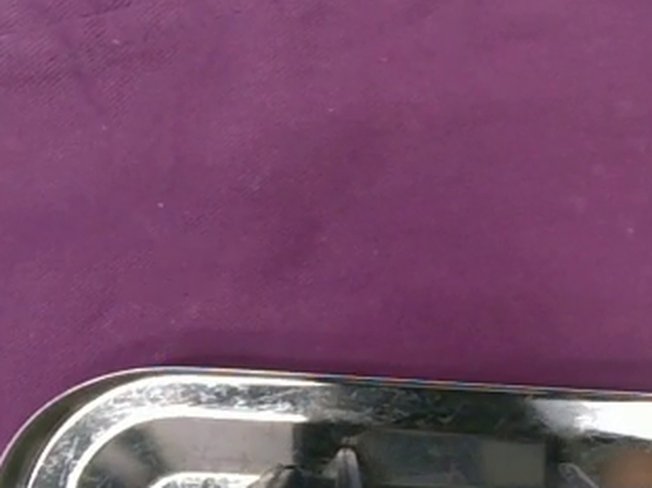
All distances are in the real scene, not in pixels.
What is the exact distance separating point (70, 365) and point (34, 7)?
0.07m

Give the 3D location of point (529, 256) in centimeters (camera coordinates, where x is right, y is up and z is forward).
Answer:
(3.6, -0.2, 14.2)

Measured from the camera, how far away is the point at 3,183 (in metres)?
0.16

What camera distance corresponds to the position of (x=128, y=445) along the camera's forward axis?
6.21 inches

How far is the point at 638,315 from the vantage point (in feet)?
0.45

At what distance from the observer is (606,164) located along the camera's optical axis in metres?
0.14

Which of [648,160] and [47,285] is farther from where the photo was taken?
[47,285]

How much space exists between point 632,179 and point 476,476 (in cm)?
6.0

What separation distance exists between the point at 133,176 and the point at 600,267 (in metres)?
0.09

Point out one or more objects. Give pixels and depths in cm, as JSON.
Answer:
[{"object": "steel tray", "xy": [59, 440], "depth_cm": 16.0}]

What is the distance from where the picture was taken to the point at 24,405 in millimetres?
163

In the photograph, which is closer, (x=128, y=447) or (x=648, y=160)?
(x=648, y=160)

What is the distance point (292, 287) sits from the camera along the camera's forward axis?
0.497ft

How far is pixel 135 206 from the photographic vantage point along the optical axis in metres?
0.16

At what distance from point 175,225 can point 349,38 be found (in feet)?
0.15

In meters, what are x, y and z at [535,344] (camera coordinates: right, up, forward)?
(0.037, -0.018, 0.141)

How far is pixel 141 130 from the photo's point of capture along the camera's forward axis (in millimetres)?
158
